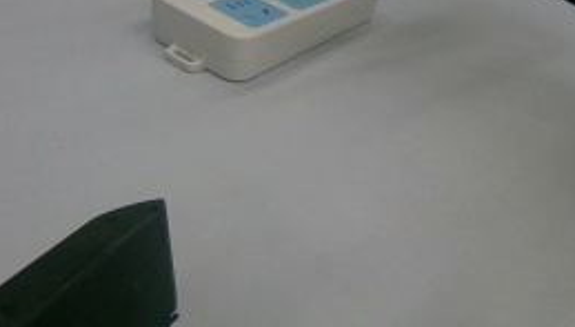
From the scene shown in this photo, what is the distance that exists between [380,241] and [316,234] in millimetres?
29

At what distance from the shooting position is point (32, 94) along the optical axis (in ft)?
0.813

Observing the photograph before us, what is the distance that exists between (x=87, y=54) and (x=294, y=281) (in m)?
0.177

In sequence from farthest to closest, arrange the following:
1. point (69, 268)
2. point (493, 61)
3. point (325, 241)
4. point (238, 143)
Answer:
point (493, 61), point (238, 143), point (325, 241), point (69, 268)

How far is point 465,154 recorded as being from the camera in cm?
26.6

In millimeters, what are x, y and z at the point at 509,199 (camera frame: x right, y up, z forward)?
(118, -19, 241)

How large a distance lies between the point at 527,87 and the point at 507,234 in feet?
0.540

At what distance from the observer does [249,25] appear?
10.79 inches

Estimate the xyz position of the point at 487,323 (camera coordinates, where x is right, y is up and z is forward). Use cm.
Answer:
(8.0, -6.4, 18.2)

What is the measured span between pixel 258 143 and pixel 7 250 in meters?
0.112

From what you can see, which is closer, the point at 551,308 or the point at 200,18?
the point at 551,308

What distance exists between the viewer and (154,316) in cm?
8.5

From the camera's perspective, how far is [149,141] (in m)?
0.235

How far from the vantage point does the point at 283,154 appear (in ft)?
0.795

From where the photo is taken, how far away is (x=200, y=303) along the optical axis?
17.5 centimetres

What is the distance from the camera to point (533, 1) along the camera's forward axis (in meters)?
0.489

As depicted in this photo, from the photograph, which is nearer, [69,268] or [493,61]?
[69,268]
